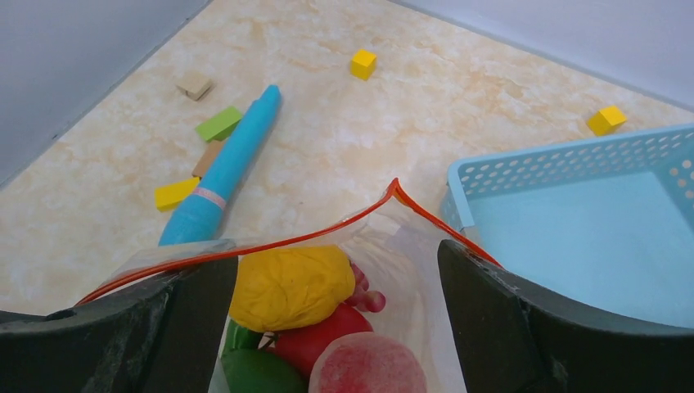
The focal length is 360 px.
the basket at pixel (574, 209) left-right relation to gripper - right
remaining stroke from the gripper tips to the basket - 16.4 cm
